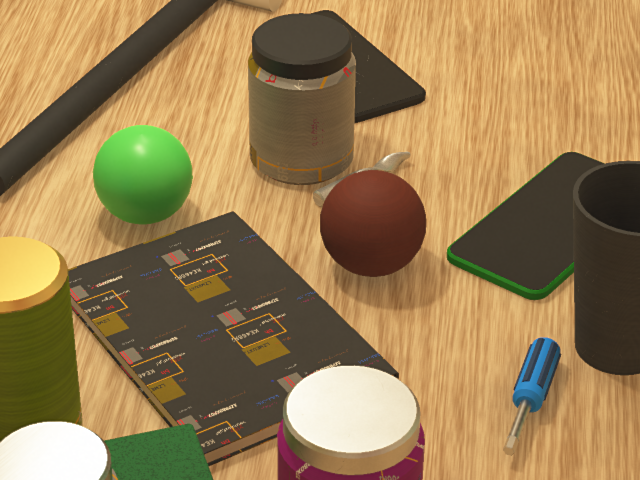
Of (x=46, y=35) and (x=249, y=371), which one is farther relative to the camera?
(x=46, y=35)

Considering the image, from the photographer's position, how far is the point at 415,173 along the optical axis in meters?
1.26

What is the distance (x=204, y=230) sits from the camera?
1.18 meters

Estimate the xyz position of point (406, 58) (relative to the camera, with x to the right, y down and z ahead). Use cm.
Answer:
(6.7, -14.1, 138.8)

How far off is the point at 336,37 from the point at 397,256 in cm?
17.3

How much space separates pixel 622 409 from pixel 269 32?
0.36m

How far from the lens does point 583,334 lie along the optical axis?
1084 mm

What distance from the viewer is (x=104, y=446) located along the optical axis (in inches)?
33.62

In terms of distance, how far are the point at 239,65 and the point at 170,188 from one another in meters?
0.23

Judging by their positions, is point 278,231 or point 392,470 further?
point 278,231

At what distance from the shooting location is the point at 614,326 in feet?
3.48

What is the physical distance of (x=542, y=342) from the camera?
1.08 m

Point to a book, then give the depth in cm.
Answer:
[214, 330], 110.0 cm

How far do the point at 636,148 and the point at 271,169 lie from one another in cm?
26.7

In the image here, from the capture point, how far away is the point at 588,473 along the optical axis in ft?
3.34

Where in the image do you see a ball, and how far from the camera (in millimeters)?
[142, 174], 1164 millimeters

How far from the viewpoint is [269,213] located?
122.0 cm

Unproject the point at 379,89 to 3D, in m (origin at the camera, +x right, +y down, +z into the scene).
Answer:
(0.044, -0.112, 1.335)

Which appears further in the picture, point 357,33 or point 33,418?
point 357,33
